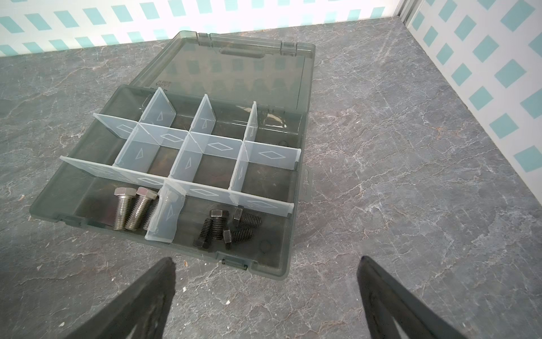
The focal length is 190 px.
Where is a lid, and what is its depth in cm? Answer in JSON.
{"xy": [241, 69], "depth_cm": 37.7}
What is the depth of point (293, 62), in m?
0.380
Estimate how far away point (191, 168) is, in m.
0.262
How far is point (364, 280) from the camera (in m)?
0.089
